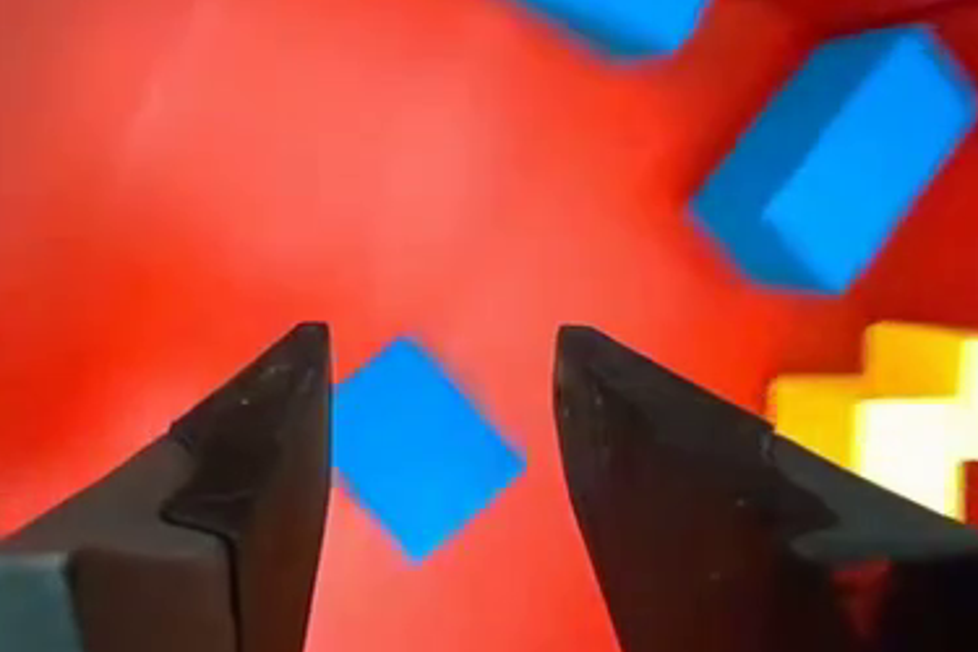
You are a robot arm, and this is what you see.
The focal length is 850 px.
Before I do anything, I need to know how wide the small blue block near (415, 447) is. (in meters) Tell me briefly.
For the small blue block near (415, 447), the width is 0.039m.
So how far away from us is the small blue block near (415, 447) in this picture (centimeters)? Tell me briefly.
From where the picture was taken, the small blue block near (415, 447) is about 17.6cm away.
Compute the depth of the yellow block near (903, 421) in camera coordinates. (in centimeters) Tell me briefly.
Looking through the camera, the yellow block near (903, 421) is about 19.8cm away.
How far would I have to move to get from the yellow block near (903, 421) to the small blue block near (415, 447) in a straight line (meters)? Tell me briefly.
Going straight from the yellow block near (903, 421) to the small blue block near (415, 447) covers 0.119m.
